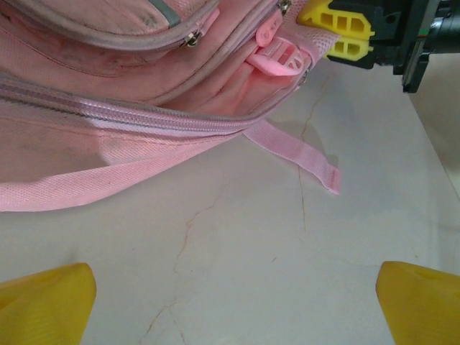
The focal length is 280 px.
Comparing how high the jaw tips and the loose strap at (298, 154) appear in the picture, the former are lower.
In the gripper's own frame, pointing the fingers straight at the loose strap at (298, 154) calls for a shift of 6 cm right and 2 cm down.
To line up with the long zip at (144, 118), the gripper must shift left.
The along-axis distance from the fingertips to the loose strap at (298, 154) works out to 16 cm.
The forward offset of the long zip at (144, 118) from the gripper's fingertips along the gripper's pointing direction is 4 cm.
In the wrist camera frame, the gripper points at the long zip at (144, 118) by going up.
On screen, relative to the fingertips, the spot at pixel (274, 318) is lower.
